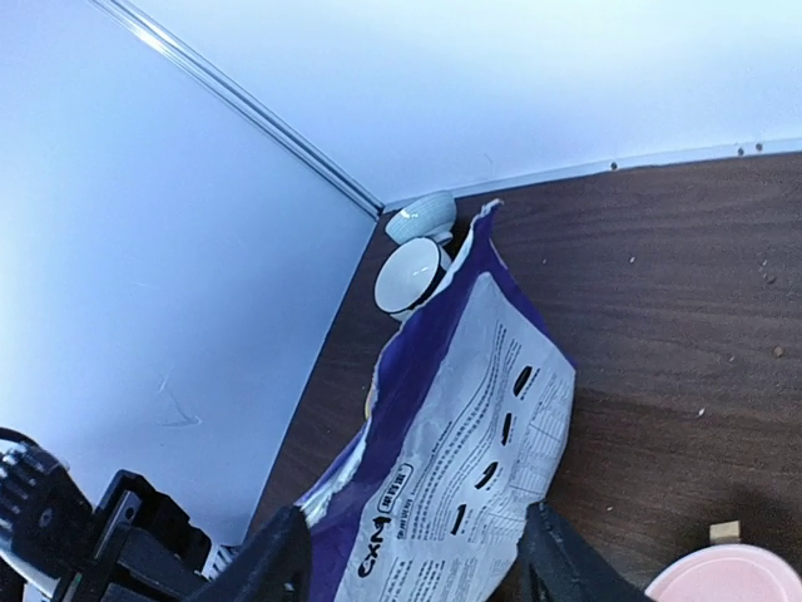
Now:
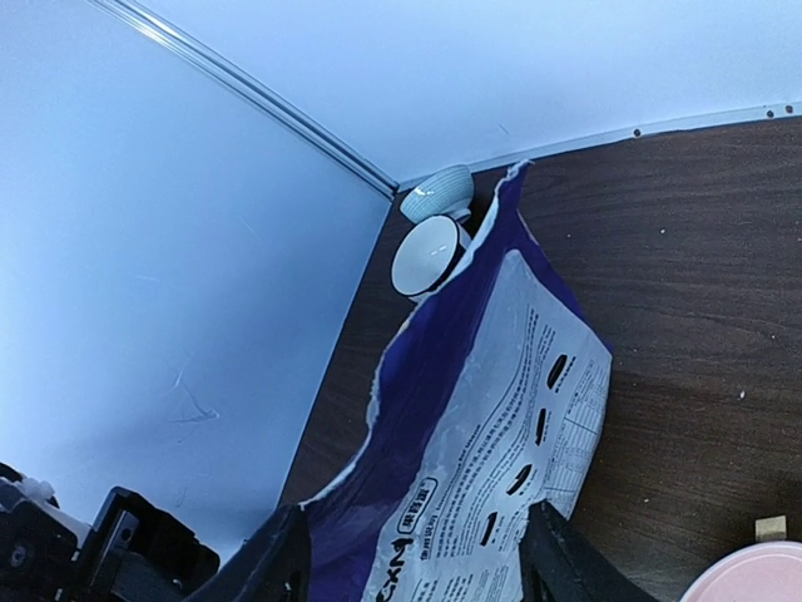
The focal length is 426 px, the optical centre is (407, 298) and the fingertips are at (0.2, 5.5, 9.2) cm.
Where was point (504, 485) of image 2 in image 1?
[472, 480]
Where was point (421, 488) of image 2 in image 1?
[399, 472]
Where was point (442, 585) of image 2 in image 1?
[417, 566]
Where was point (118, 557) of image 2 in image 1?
[124, 531]
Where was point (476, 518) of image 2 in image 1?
[447, 507]
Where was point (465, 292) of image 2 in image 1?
[443, 308]
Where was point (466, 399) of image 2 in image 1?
[440, 398]
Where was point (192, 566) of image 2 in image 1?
[187, 547]
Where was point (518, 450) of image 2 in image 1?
[485, 448]
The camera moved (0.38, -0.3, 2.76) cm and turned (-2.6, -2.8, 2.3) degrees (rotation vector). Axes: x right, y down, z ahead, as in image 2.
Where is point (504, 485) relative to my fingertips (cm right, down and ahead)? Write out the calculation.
Match in image 1: (472, 480)
Lens distortion: too large to triangulate
Estimated depth ≈ 17.7 cm
Right of the camera ≈ 4.4 cm
Down from the camera ≈ 8.5 cm
From the fingertips = (right, down, depth) − fingertips = (4.4, 8.5, 17.7) − (0.2, 5.5, 9.2) = (4.2, 3.0, 8.5) cm
Between the fingers? no
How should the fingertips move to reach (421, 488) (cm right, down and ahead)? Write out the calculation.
Match in image 1: (399, 472)
Lens distortion: small
With the camera's turn undone = (399, 472) rotated by (2.6, 2.8, -2.3) degrees = (426, 450)
Parallax in y = 450 − 488 = -38 px
Pixels from centre = 450 − 298 = 152 px
Depth = (focal length × move down − pixels from centre × move ahead) ÷ parallax = (426 × (-0.3) − 152 × 2.76) ÷ (-38) = (-127.8 − 419.52) ÷ (-38) = -547.32 ÷ (-38) = 14.4 cm
Right of the camera ≈ 0.5 cm
Down from the camera ≈ 6.9 cm
From the fingertips = (right, down, depth) − fingertips = (0.5, 6.9, 14.4) − (0.2, 5.5, 9.2) = (0.3, 1.4, 5.2) cm
Between the fingers? no
